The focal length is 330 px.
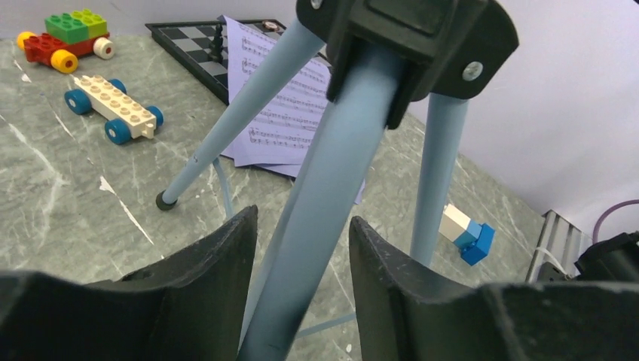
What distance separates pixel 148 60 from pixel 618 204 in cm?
79.0

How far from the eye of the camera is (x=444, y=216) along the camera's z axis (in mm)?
468

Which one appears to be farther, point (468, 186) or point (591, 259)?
point (468, 186)

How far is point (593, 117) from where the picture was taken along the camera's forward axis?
1.824 feet

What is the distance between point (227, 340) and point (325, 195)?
0.053 metres

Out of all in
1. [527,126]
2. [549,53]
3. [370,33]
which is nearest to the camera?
[370,33]

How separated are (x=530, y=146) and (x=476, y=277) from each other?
340 millimetres

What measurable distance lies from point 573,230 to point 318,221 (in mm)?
738

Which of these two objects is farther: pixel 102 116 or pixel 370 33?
pixel 102 116

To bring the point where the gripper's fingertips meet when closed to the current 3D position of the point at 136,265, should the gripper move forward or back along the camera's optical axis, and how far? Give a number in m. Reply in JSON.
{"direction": "forward", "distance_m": 0.143}

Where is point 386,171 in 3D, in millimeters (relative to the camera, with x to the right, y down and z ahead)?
(112, -19, 541)

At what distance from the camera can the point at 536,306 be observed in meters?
0.033

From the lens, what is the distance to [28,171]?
314mm

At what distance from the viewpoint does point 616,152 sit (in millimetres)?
555

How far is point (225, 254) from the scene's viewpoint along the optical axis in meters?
0.095

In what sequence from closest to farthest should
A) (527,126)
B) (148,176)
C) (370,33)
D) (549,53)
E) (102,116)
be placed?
1. (370,33)
2. (148,176)
3. (102,116)
4. (549,53)
5. (527,126)

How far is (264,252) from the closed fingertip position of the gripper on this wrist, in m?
0.215

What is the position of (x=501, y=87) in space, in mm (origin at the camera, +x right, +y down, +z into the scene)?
(355, -185, 627)

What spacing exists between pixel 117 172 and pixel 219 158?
0.116m

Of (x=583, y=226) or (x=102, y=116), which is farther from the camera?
(x=583, y=226)

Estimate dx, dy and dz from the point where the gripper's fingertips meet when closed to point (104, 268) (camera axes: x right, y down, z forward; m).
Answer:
(-0.180, 0.057, 0.130)

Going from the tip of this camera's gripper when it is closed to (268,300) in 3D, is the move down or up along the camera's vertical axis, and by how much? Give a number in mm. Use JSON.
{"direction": "down", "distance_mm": 22}

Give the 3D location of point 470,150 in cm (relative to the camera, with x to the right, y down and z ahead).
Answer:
(33.3, -7.2, 71.0)

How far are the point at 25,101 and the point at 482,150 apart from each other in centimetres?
76.0

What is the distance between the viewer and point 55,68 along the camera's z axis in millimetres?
410

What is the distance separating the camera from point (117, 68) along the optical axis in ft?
1.527

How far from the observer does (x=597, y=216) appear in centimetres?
60.9
